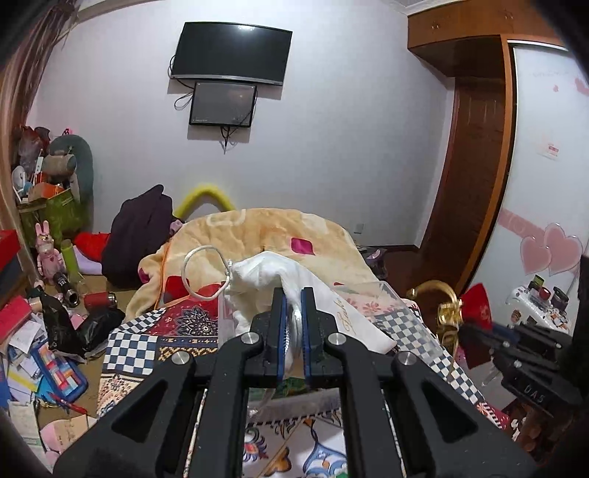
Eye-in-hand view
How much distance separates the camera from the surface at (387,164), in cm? 175.9 centimetres
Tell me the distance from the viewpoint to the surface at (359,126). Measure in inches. 60.8 inches
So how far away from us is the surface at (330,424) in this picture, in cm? 18.9 centimetres
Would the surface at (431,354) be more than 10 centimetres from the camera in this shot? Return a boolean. true
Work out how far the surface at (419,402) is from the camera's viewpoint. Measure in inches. 1.8 inches
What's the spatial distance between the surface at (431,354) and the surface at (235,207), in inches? 59.1 inches
